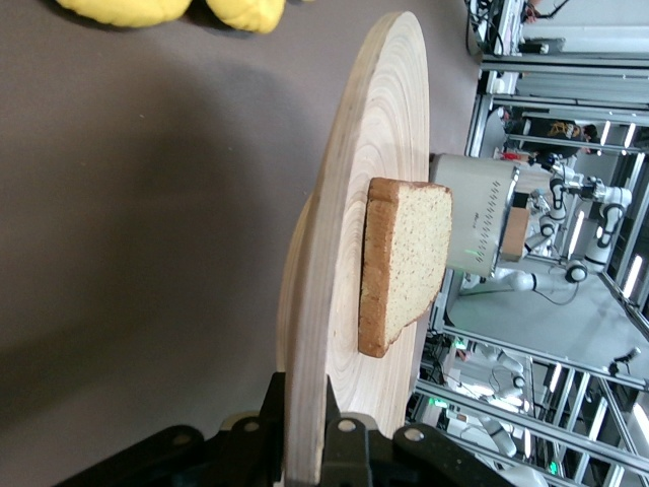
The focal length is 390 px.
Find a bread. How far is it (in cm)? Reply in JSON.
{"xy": [409, 213], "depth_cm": 22.6}
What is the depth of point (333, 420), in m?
0.121
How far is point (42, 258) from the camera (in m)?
0.167
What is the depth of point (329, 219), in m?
0.111
